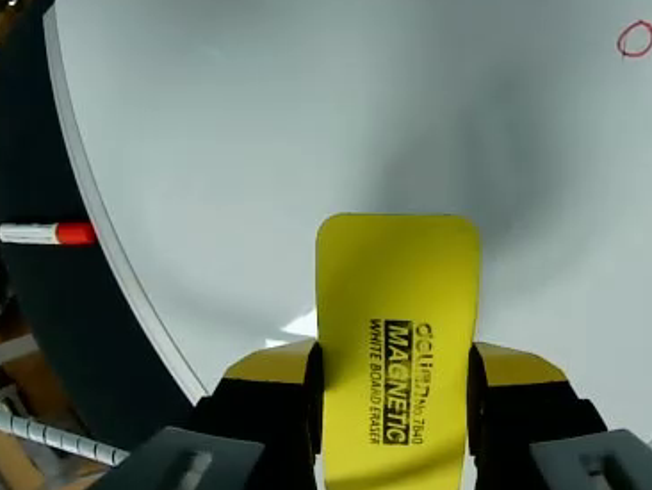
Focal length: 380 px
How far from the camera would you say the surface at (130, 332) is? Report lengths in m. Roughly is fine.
0.23 meters
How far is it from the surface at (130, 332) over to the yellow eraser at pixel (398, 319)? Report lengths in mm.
201 millimeters
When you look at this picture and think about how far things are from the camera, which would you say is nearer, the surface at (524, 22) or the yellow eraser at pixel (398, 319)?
the yellow eraser at pixel (398, 319)
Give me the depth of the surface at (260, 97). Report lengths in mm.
192 millimeters
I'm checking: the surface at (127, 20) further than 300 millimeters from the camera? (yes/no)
no
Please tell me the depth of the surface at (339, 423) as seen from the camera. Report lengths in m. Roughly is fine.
0.12 meters
